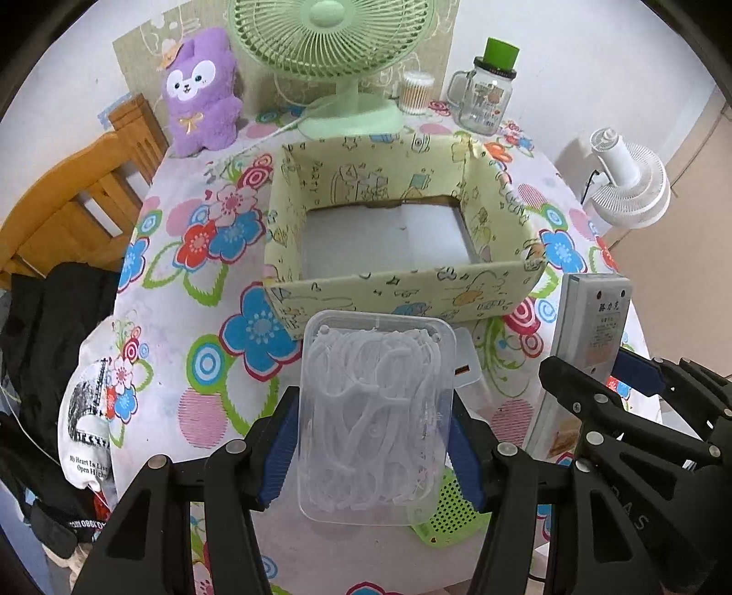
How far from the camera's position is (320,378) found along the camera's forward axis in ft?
0.33

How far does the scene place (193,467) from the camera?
6.5 centimetres

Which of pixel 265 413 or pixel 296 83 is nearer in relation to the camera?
pixel 265 413

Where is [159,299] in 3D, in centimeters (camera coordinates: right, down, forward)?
(-23.8, -2.3, 25.5)

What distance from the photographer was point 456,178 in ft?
0.86

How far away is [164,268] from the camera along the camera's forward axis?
0.887ft

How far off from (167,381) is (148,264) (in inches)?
6.31

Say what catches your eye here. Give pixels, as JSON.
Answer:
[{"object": "clear floss-pick box", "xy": [373, 412]}]

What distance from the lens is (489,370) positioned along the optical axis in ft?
0.80

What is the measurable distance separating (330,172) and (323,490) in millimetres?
251

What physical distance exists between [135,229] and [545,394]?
50.6cm

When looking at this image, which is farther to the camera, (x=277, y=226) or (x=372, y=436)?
(x=277, y=226)

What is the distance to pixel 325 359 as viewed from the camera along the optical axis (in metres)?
0.10

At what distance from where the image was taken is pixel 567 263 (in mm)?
296

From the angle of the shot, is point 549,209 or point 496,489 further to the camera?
point 549,209

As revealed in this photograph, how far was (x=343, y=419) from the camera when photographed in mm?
99

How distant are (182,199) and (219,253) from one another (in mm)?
143

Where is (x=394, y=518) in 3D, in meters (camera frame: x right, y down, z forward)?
(0.010, 0.080, 0.093)
